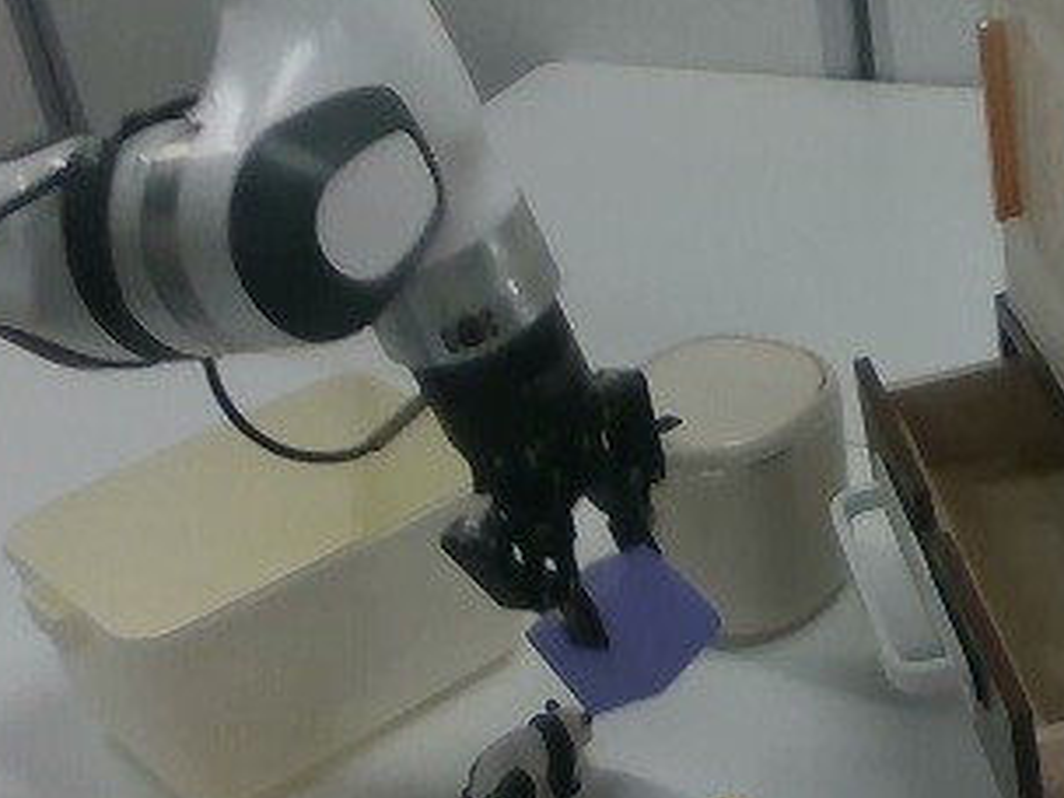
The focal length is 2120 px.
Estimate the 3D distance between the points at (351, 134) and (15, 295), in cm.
15.0
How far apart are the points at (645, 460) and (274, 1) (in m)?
0.304
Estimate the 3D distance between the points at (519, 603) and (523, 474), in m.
0.064
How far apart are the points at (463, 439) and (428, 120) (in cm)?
15.6
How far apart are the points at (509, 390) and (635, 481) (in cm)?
12.3
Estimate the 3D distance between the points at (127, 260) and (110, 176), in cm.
3.6
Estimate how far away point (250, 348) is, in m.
0.839
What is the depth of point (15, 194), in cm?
83.9
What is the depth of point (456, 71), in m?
0.889
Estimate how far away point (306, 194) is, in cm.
80.0
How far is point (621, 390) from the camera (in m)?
1.037
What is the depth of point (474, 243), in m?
0.903
